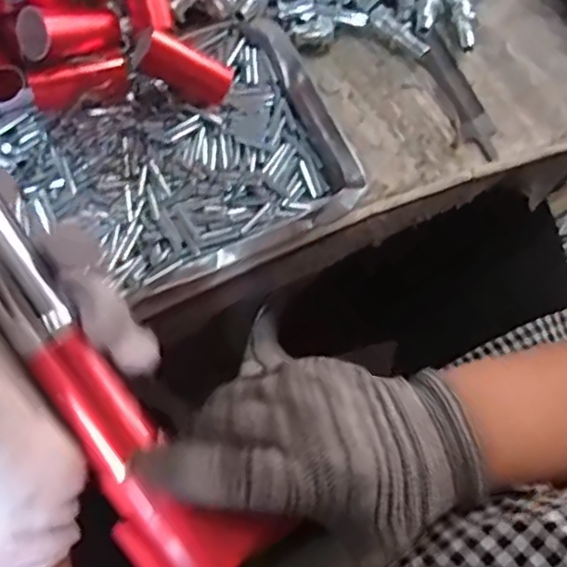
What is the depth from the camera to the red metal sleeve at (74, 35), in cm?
40.1
